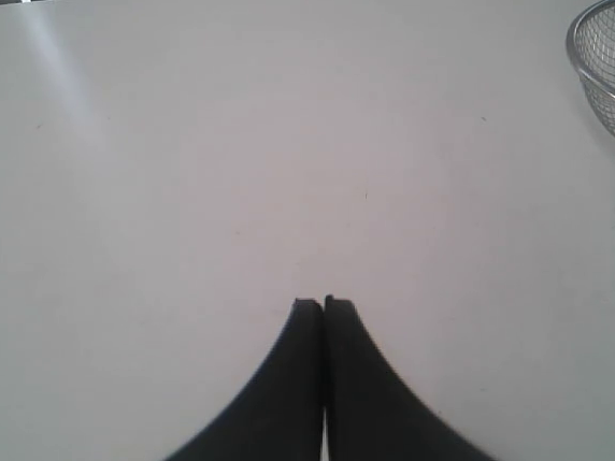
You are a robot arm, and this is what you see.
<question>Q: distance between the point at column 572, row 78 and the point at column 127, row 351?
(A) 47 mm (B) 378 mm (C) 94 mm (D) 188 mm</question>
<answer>B</answer>
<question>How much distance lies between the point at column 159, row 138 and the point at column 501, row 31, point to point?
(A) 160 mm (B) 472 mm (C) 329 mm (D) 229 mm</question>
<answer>C</answer>
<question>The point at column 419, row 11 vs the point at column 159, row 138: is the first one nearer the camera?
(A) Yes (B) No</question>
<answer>B</answer>
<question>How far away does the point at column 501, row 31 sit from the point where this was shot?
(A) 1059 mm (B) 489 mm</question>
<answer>B</answer>
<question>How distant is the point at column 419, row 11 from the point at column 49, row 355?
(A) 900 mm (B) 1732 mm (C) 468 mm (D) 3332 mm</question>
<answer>C</answer>
